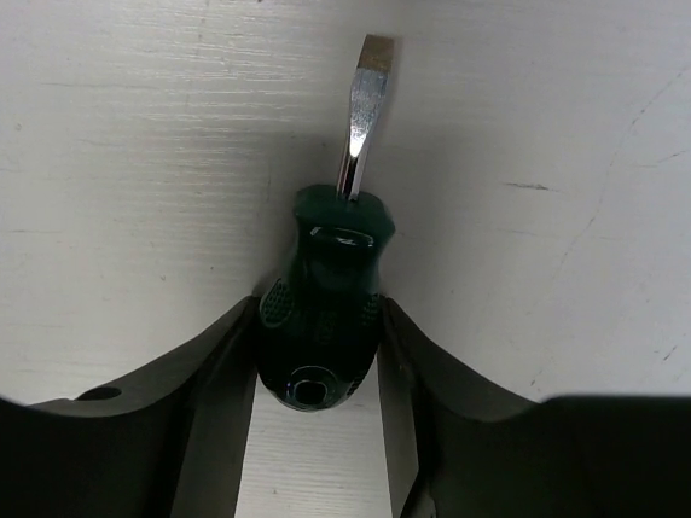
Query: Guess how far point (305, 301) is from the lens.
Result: 120mm
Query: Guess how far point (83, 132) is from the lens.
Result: 120mm
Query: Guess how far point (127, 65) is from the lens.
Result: 111mm
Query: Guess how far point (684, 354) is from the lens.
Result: 161mm
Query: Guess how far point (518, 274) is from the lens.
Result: 143mm
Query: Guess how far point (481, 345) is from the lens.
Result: 159mm
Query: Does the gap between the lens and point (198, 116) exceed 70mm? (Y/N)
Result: Y
